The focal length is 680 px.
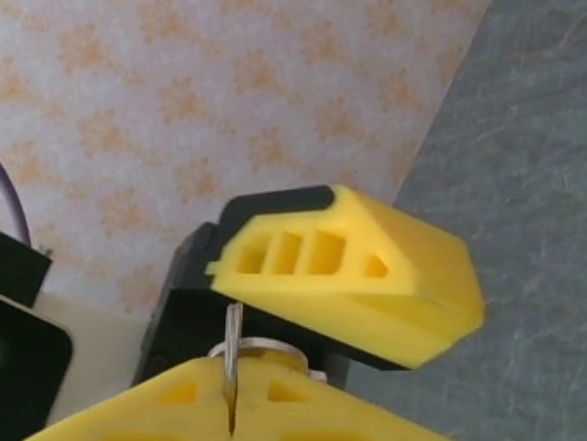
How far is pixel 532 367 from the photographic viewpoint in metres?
0.585

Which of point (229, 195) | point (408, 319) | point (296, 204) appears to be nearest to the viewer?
point (408, 319)

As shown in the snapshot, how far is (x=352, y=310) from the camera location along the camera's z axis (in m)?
0.144

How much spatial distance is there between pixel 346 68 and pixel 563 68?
254mm

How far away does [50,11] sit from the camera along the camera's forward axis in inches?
26.41

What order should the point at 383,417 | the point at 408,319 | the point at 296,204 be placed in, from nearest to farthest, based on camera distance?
the point at 383,417
the point at 408,319
the point at 296,204

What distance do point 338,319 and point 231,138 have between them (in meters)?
0.652

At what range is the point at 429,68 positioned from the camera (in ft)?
2.877

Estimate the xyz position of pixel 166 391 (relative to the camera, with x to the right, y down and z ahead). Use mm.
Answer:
(-15, 20, 82)

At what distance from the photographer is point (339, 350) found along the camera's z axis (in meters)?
0.194

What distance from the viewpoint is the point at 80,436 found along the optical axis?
0.072 metres

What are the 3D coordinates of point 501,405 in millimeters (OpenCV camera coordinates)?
(171, 151, 595)

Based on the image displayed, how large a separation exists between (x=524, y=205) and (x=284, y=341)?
0.517 m

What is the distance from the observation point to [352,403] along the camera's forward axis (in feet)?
0.263

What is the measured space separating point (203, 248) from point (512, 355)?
487mm

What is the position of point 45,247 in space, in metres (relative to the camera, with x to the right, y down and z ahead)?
(-0.273, 0.029, 0.727)

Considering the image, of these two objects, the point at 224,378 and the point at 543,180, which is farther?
the point at 543,180

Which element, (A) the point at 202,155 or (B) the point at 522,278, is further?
(A) the point at 202,155

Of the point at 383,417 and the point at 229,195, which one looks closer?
the point at 383,417

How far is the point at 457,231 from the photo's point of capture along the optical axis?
0.718 m

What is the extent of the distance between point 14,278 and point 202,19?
0.630m

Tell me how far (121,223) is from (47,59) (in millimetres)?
199

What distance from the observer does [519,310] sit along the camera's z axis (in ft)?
2.026
